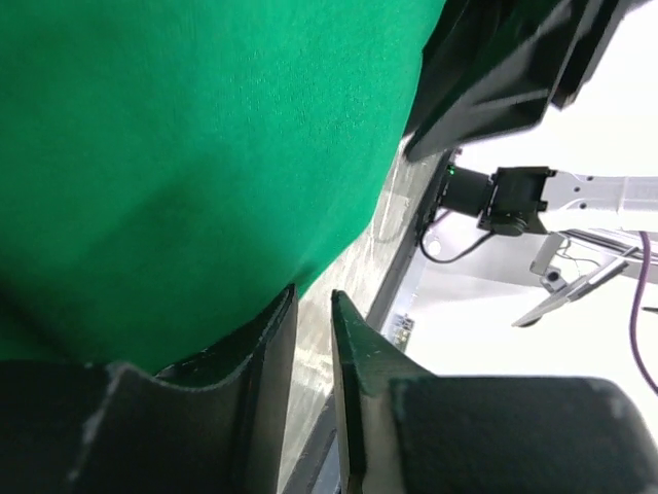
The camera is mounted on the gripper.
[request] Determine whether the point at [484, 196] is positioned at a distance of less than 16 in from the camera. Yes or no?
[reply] no
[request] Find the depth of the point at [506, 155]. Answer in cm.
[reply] 84.8
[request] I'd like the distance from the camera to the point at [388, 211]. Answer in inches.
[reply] 12.7
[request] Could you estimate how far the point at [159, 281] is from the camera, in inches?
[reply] 3.8
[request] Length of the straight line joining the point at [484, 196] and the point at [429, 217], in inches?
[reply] 3.1
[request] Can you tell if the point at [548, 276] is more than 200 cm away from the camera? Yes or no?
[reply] no
